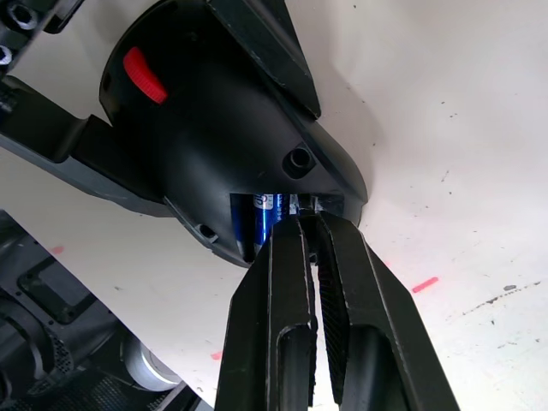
### please estimate depth for the point at (423, 109)
121 millimeters.

### How distant is the battery at (265, 215) from the point at (120, 86)?
66 millimeters.

### The battery at (265, 215) further away than the point at (504, 359)? Write 1 for yes and 0 for no.
0

### Find the distance between the point at (175, 86) and the camera.
106 millimeters.

